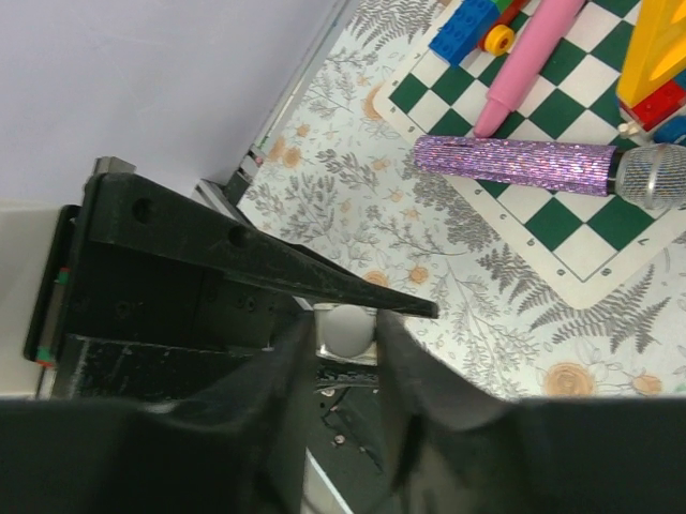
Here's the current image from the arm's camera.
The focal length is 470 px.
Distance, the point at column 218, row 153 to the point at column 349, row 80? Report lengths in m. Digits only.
0.251
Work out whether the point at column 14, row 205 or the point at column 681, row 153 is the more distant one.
point at column 681, row 153
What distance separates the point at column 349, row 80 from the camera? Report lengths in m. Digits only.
0.579
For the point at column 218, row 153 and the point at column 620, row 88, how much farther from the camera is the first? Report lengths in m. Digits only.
0.376
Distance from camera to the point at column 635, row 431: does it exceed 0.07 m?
No
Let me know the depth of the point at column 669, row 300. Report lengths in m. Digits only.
0.356
